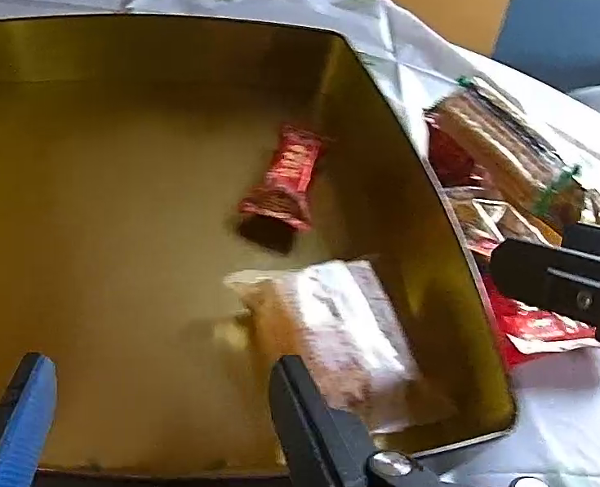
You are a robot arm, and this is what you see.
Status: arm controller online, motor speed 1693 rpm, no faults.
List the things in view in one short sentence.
There is a gold-coloured tray, a small red wrapped snack, a clear-wrapped brown item, more packaged items on a white cloth, and dark gripper parts.

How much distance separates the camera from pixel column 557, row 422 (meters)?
0.232 meters.

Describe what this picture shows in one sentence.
A gripper is over a shiny gold-coloured tray with two wrapped items inside, while more packaged items lie beside it on a white cloth.

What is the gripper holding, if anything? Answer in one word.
Nothing

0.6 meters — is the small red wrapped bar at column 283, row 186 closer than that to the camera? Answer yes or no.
Yes.

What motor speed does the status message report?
1693 rpm

